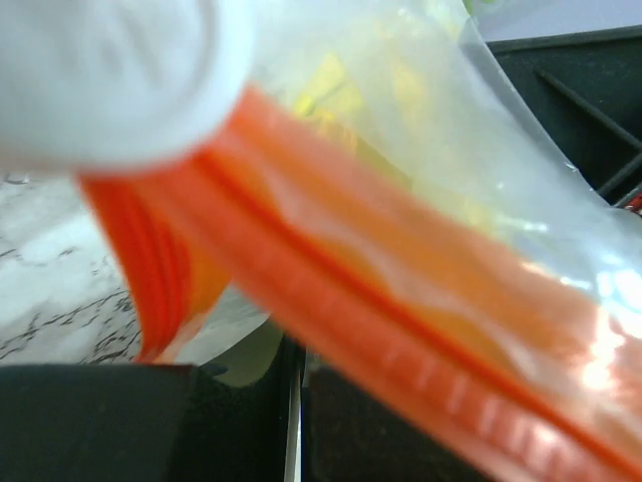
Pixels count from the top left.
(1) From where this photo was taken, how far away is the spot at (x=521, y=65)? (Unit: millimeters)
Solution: 145 mm from the camera.
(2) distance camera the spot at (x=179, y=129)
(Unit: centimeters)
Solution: The depth is 12.1 cm.
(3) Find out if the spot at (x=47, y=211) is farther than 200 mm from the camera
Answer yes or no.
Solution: no
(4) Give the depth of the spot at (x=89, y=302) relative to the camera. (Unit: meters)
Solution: Approximately 0.111 m.
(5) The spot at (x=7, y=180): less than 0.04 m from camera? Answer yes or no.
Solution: no
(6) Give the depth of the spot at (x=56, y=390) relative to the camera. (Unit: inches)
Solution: Depth: 1.3 in.
